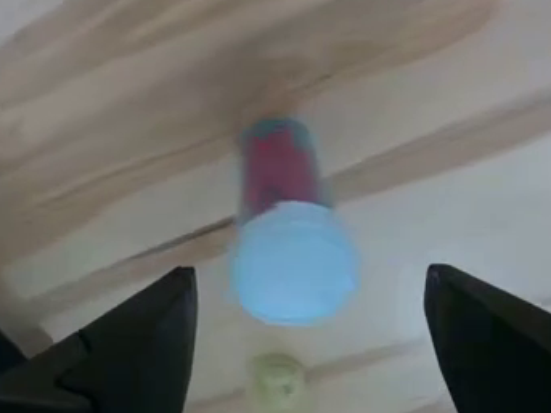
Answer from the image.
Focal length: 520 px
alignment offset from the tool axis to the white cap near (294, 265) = 0.4 centimeters to the left, 0.5 centimeters up
